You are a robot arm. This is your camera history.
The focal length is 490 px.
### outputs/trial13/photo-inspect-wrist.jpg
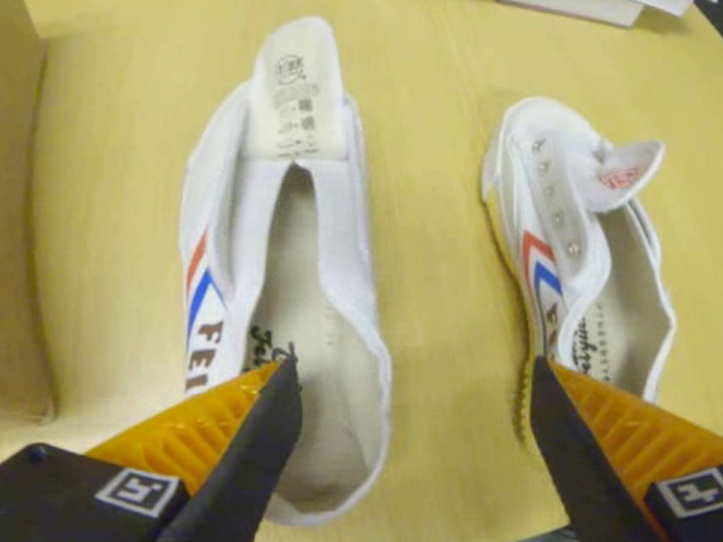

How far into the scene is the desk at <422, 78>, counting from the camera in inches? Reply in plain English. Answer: By my estimate, the desk at <422, 78> is 12 inches from the camera.
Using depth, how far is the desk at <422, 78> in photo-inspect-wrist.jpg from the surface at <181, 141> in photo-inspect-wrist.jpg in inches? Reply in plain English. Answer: Going straight from the desk at <422, 78> in photo-inspect-wrist.jpg to the surface at <181, 141> in photo-inspect-wrist.jpg covers 7 inches.
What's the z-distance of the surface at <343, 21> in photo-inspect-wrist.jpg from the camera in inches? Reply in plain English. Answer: The surface at <343, 21> in photo-inspect-wrist.jpg lies at roughly 13 inches from the camera.
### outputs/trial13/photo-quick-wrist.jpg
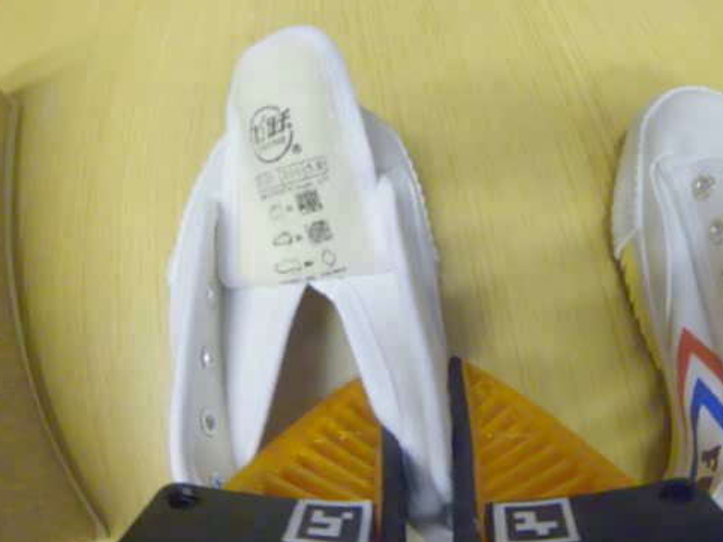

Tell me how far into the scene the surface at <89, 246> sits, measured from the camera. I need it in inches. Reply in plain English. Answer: The surface at <89, 246> sits 8 inches from the camera.
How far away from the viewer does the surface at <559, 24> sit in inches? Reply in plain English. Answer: Along the camera's viewing axis, the surface at <559, 24> is 8 inches out.
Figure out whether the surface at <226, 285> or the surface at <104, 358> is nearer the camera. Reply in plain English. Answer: Of the surface at <104, 358> and the surface at <226, 285>, nearest the camera position is the surface at <226, 285>.
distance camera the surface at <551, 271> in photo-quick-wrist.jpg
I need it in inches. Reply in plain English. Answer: Looking through the camera, the surface at <551, 271> in photo-quick-wrist.jpg is about 7 inches away.
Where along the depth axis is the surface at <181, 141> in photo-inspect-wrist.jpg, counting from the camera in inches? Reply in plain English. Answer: The estimated depth of the surface at <181, 141> in photo-inspect-wrist.jpg from the camera is 10 inches.
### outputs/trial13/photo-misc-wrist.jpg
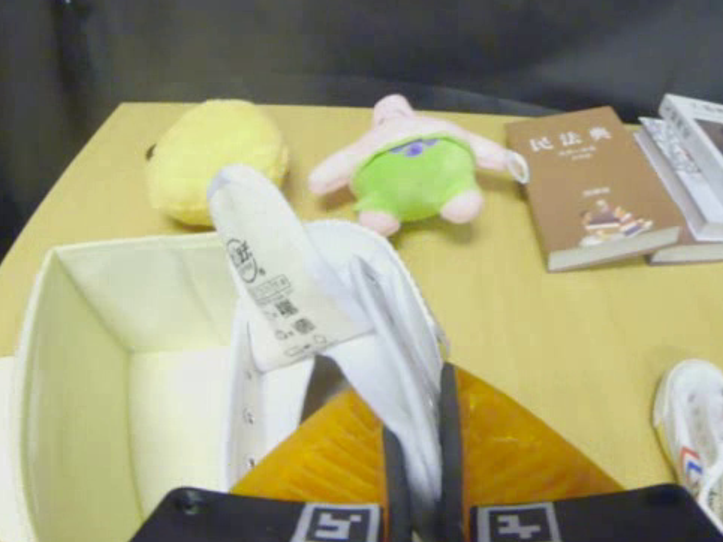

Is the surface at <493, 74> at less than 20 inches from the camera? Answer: no
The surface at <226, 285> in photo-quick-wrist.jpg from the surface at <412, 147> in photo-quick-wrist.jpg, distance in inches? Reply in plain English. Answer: The vector from the surface at <226, 285> in photo-quick-wrist.jpg to the surface at <412, 147> in photo-quick-wrist.jpg has a length of 4 inches.
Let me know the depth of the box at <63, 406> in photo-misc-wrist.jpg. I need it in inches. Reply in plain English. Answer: Along the camera's viewing axis, the box at <63, 406> in photo-misc-wrist.jpg is 11 inches out.
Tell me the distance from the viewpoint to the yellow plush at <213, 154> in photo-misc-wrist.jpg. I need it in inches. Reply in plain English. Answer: The depth of the yellow plush at <213, 154> in photo-misc-wrist.jpg is 20 inches.
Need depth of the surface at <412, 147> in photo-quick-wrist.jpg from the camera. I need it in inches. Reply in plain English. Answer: The estimated depth of the surface at <412, 147> in photo-quick-wrist.jpg from the camera is 8 inches.
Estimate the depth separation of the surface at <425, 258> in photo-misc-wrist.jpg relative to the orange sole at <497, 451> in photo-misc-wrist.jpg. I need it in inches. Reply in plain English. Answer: Subtracting the depth of the orange sole at <497, 451> in photo-misc-wrist.jpg from that of the surface at <425, 258> in photo-misc-wrist.jpg gives 17 inches.
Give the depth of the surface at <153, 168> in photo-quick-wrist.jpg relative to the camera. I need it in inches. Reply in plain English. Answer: The photo places the surface at <153, 168> in photo-quick-wrist.jpg at a depth of 8 inches.
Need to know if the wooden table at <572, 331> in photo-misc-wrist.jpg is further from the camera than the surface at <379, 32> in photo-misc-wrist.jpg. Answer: no
